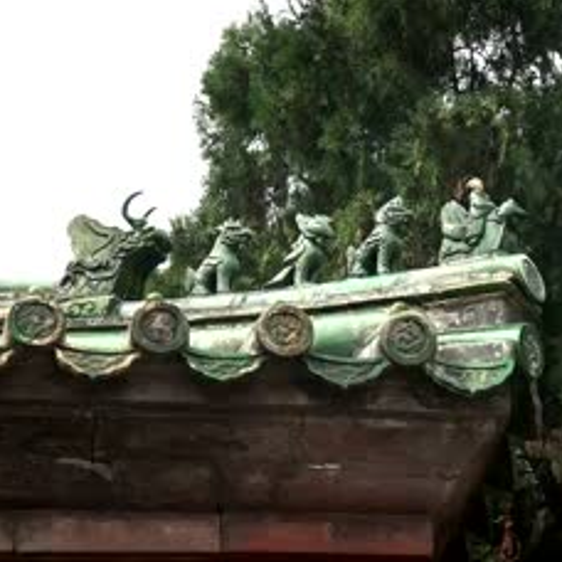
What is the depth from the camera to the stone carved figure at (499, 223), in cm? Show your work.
Opposite edges: (513, 198), (477, 255)
Physical size across the view ≈ 28.0 cm
Size in pixels = √((513 − 477)² + (255 − 198)²) = 67 px
Focal length ≈ 1820 px
Distance = focal length × physical size / size in pixels = 1820 × 28.0 / 67 = 760.6 cm
